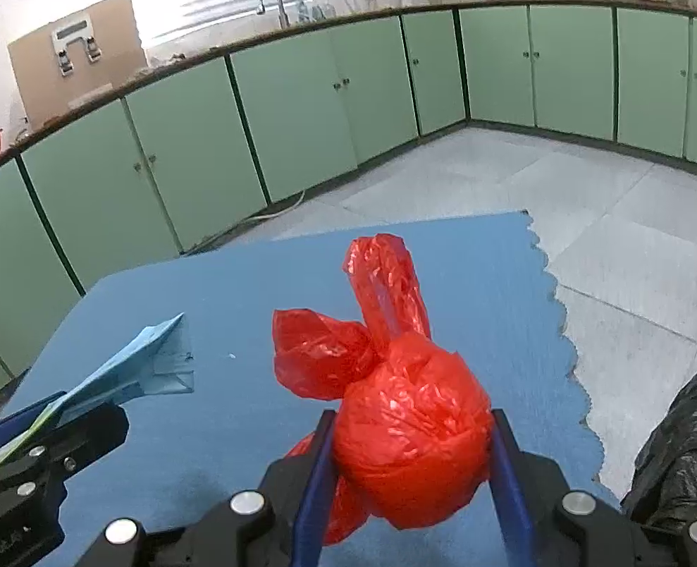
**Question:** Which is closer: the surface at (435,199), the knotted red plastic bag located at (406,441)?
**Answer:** I'd say the knotted red plastic bag located at (406,441).

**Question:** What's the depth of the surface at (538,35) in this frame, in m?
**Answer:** 1.706 m from the camera.

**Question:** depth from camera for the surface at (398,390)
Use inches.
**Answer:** I'd say 4.4 in.

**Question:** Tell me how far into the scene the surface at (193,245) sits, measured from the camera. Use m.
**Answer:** 1.651 m, roughly.

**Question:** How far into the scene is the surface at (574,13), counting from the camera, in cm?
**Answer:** Looks like 148.9 cm.

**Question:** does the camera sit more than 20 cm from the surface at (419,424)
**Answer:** No

